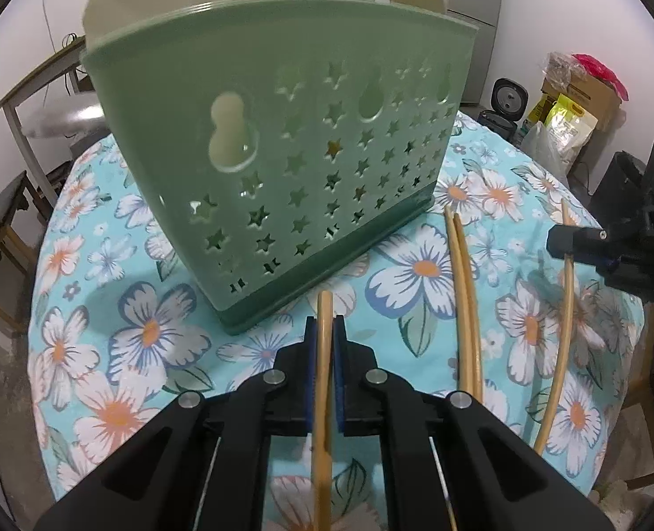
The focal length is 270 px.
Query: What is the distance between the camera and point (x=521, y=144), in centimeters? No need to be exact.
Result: 97 cm
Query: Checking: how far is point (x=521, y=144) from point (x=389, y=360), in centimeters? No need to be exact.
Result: 139 cm
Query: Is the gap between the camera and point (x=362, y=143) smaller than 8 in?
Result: Yes
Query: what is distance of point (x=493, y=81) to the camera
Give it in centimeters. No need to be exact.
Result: 148 cm
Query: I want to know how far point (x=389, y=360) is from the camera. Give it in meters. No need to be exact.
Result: 0.13 m
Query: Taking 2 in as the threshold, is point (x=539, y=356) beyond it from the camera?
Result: Yes
